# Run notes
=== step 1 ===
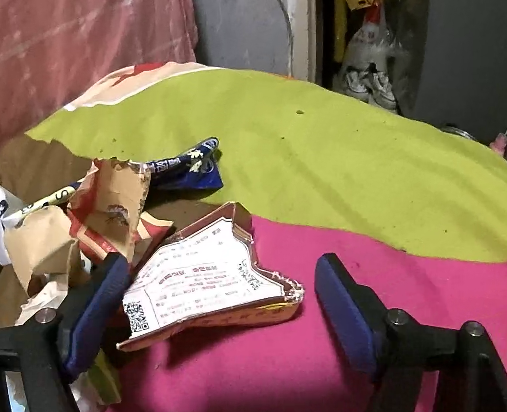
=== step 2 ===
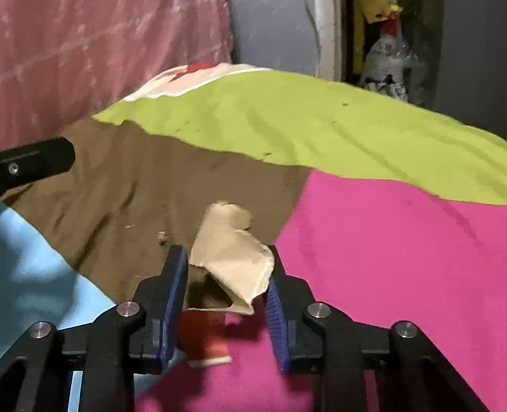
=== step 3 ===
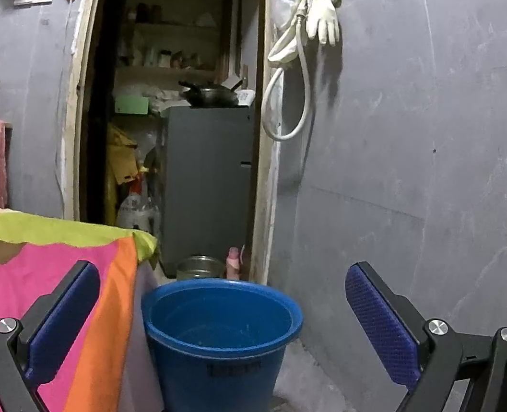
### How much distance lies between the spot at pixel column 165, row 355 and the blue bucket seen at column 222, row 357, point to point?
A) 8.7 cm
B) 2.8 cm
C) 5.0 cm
A)

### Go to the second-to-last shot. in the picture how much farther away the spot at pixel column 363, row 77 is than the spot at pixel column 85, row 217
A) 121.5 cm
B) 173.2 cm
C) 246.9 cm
A)

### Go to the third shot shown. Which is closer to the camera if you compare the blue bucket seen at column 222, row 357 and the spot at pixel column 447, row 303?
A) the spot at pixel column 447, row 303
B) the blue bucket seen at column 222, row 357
B)

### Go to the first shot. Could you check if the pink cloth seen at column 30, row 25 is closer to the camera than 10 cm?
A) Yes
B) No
B)

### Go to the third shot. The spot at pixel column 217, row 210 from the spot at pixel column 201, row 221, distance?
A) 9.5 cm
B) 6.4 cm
A)

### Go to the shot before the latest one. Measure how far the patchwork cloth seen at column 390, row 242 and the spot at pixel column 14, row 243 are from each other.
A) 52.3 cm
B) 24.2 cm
B)

